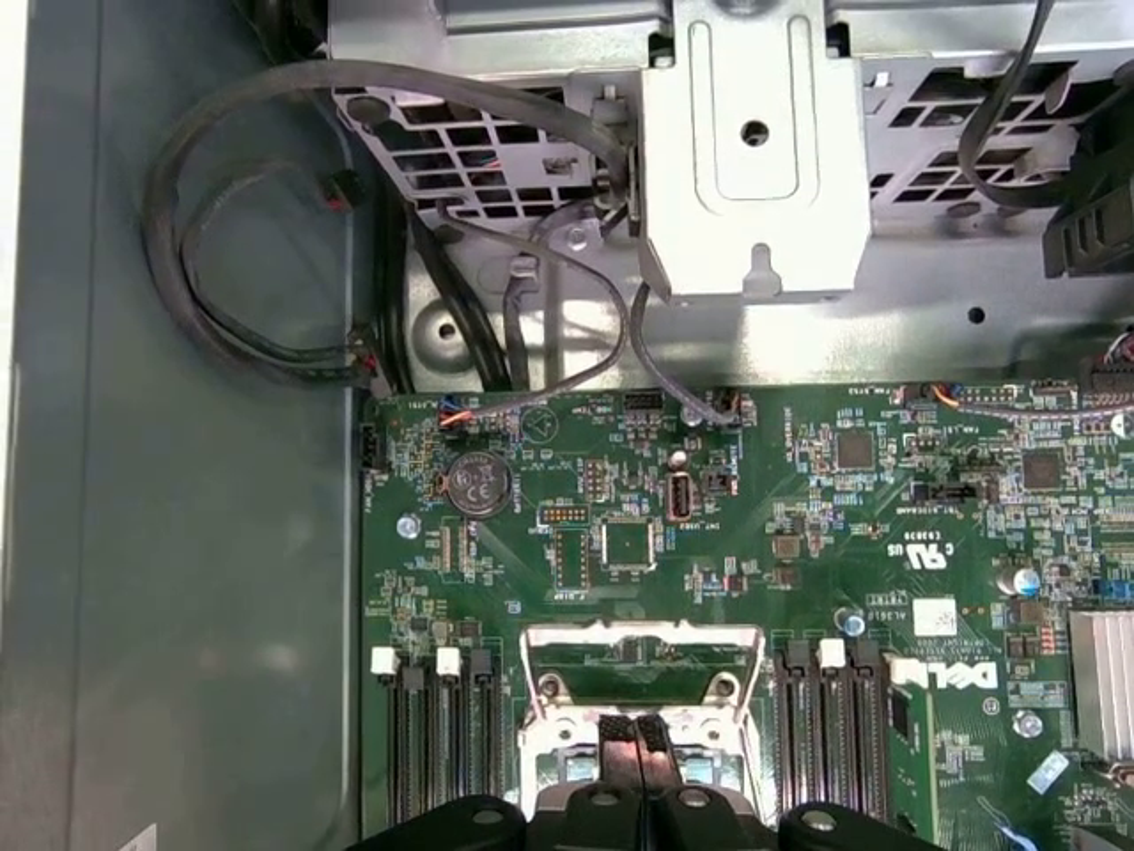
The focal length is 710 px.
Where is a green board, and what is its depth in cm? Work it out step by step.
Position in the image: (879, 504)
Opposite edges: (364, 617), (1065, 617)
Apparent span = 1065 - 364 = 701 px
Physical span: about 22.4 cm
Depth = focal length * physical span / apparent span = 710 * 22.4 / 701 = 22.7 cm
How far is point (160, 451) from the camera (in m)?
0.14
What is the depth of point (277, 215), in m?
0.18
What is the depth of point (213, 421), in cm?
15.4
